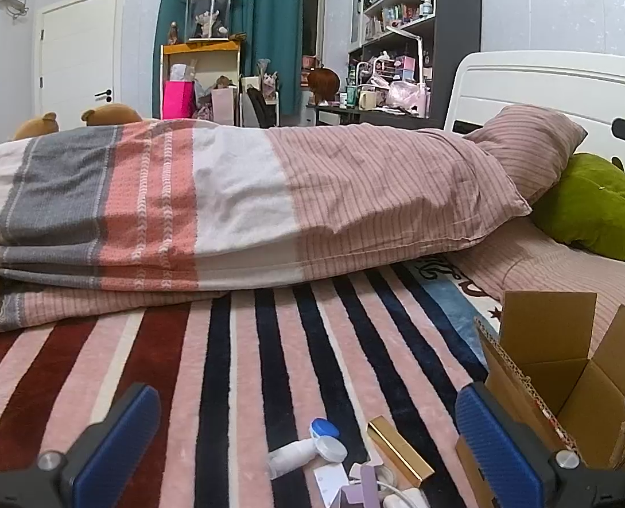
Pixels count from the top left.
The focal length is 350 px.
pixel x=174, y=33 z-depth: 2219 mm
the pillow near x=534, y=147 z-depth: 580 mm
depth of the gold bar-shaped box near x=399, y=452: 290 mm
the white tube near x=291, y=457 depth (from camera): 283 mm
sensor-to-striped blanket near x=207, y=411 distance: 340 mm
3D dist the green plush near x=597, y=207 to the striped blanket near x=207, y=411: 785 mm
nearest pick (pixel x=50, y=354, the green plush near x=597, y=207): Pixel x=50, y=354
the folded striped duvet near x=224, y=204 distance from lens: 549 mm
